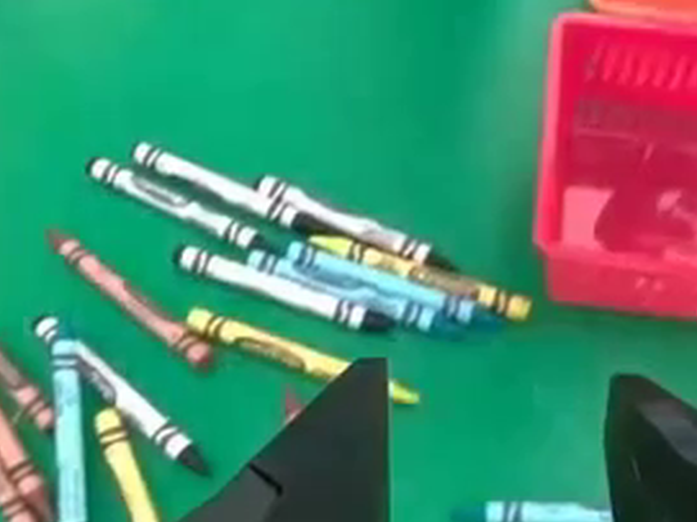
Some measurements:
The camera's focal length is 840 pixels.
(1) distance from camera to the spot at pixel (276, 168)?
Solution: 36.2 centimetres.
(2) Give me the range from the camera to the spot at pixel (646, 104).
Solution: 35.3 centimetres.
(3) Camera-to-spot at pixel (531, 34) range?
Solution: 39.6 centimetres.
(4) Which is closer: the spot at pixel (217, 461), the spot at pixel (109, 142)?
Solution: The spot at pixel (217, 461).
